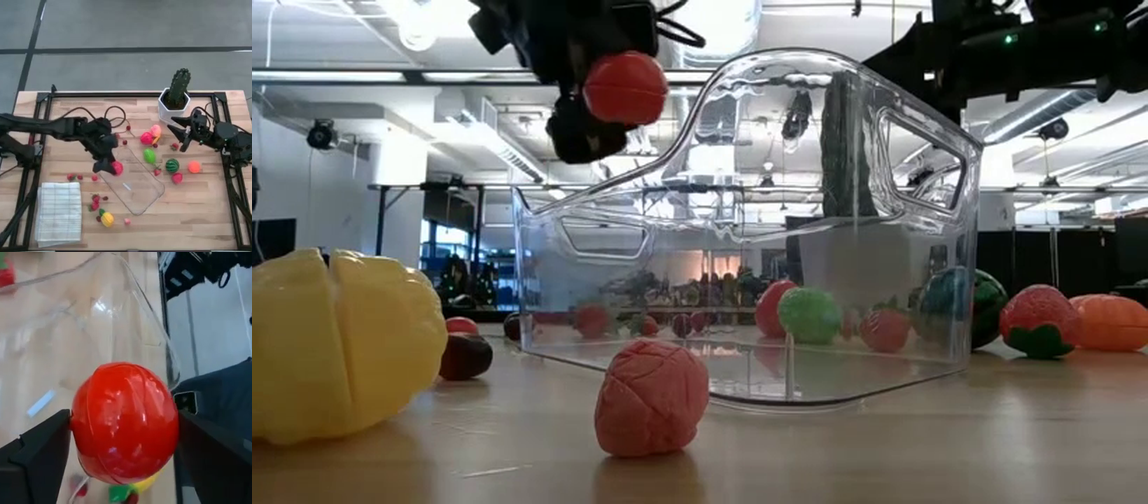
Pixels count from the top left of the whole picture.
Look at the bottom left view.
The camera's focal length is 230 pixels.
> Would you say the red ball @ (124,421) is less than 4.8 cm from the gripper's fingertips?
Yes.
